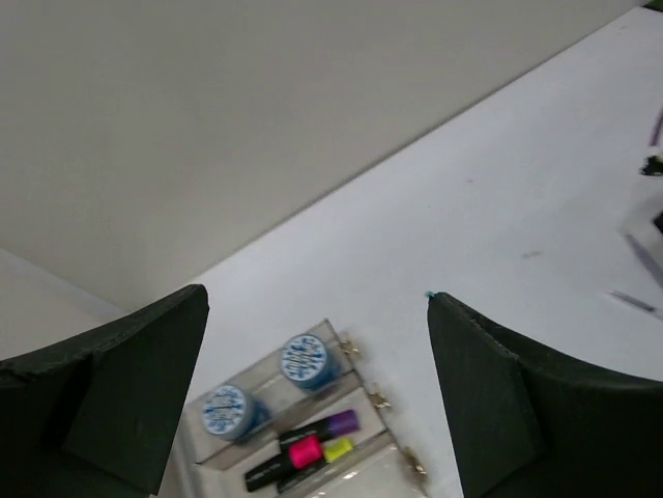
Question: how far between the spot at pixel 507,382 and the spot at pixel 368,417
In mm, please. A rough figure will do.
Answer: distance from the spot at pixel 507,382 to the spot at pixel 368,417 is roughly 467 mm

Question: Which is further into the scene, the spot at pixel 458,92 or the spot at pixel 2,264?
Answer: Between the spot at pixel 2,264 and the spot at pixel 458,92, the one that lies farther from the camera is the spot at pixel 458,92.

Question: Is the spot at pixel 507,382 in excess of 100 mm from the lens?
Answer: No.

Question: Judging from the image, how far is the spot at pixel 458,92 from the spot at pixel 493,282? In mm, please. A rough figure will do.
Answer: distance from the spot at pixel 458,92 to the spot at pixel 493,282 is roughly 369 mm

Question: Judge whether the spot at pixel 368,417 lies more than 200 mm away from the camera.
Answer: Yes.

